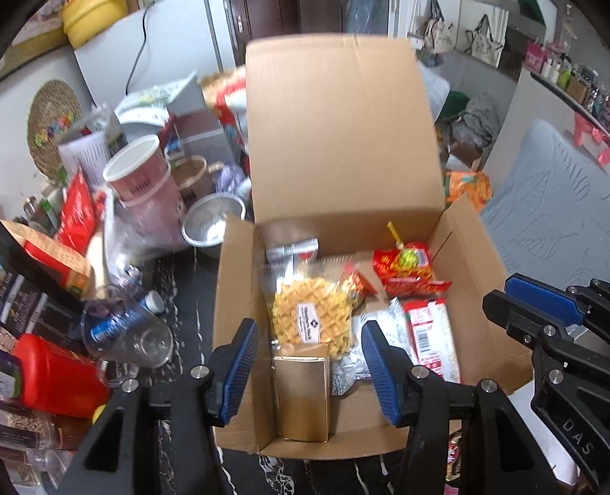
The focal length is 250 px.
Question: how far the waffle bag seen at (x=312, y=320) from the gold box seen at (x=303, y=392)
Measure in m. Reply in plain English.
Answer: A string stretched from the waffle bag seen at (x=312, y=320) to the gold box seen at (x=303, y=392) would measure 0.069 meters.

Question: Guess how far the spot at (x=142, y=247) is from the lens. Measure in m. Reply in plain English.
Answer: The scene depth at the spot at (x=142, y=247) is 0.256 meters.

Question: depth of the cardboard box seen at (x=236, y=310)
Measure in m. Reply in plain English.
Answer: The cardboard box seen at (x=236, y=310) sits 0.201 meters from the camera.

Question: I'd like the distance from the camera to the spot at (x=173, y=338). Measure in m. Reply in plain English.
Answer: In this image, the depth of the spot at (x=173, y=338) is roughly 0.287 meters.

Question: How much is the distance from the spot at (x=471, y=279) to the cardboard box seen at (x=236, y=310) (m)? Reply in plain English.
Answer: As the crow flies, the spot at (x=471, y=279) to the cardboard box seen at (x=236, y=310) is 0.245 meters.

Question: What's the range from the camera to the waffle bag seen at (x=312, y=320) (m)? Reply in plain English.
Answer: The estimated depth of the waffle bag seen at (x=312, y=320) from the camera is 0.226 meters.

